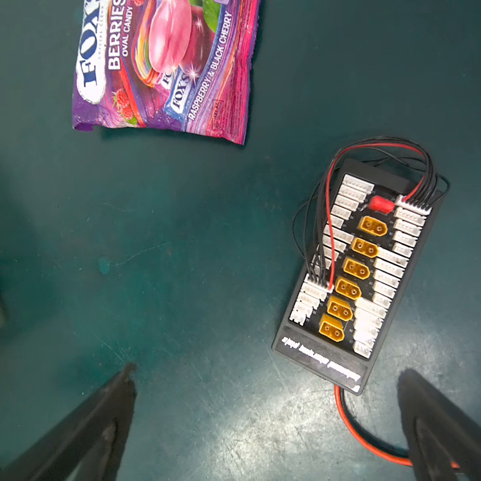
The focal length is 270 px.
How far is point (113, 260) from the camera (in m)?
0.242
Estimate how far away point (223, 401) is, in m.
0.219
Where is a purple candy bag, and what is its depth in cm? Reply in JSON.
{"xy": [163, 54], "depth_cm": 20.0}
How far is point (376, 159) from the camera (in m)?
0.188
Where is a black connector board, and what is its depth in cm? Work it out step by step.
Position in the image: (334, 328)
Opposite edges: (315, 373), (394, 174)
Apparent size = sqrt((394 - 315)^2 + (373 - 174)^2) = 214 px
Actual size ≈ 13.6 cm
Distance = focal length * actual size / apparent size = 270 * 13.6 / 214 = 17.2 cm
